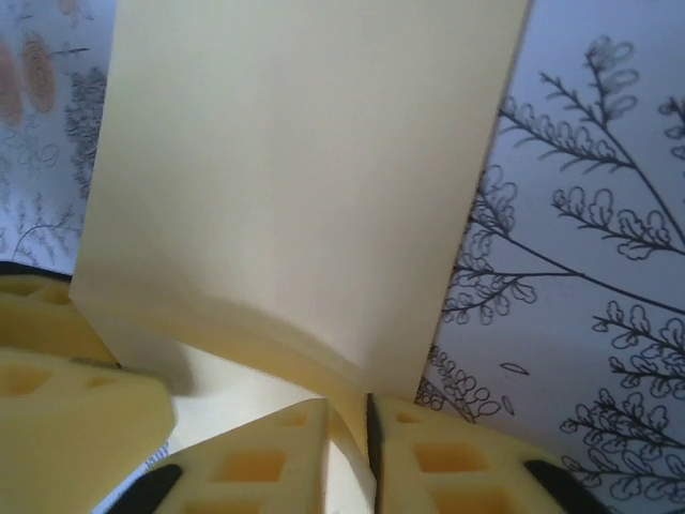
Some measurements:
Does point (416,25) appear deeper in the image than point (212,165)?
No.

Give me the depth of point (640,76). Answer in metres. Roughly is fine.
Approx. 0.06 m.

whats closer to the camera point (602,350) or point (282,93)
Point (602,350).

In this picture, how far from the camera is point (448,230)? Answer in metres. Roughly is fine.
Approx. 0.08 m.

